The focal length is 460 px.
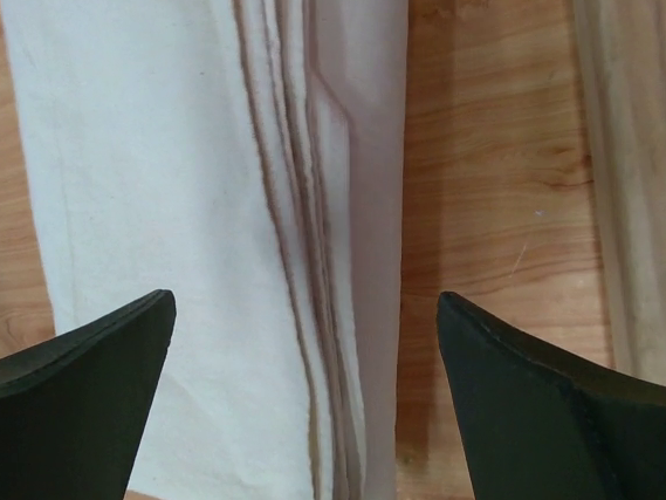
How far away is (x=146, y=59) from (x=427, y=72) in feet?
0.41

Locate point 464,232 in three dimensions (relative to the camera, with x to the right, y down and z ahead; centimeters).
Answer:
(6.3, -0.9, 22.0)

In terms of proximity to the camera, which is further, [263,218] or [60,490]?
[263,218]

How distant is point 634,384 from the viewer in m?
0.08

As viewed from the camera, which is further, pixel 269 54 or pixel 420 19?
pixel 420 19

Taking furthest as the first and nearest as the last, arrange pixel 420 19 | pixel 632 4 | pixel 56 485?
pixel 420 19
pixel 632 4
pixel 56 485

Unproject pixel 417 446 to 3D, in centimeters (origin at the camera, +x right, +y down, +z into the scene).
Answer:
(4.6, 10.7, 24.9)

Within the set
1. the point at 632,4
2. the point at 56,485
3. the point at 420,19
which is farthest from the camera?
the point at 420,19

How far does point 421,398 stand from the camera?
0.797 feet

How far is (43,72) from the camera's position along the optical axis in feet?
0.70

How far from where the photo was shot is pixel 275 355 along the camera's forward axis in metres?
0.19

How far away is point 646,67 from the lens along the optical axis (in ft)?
0.46

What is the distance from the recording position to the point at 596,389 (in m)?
0.07

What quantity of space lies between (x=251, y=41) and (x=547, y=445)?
14.4 cm

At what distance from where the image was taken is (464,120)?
0.690 feet

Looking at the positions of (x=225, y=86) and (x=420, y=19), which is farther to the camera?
(x=420, y=19)

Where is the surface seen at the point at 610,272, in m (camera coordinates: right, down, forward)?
(0.120, 0.010, 0.198)

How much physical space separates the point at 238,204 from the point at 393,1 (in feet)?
0.31

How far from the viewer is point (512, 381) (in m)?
0.09

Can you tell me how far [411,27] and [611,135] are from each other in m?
0.10

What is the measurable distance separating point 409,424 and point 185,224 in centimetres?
15.8

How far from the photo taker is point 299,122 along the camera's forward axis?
159mm

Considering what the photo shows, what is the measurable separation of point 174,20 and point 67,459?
150 mm
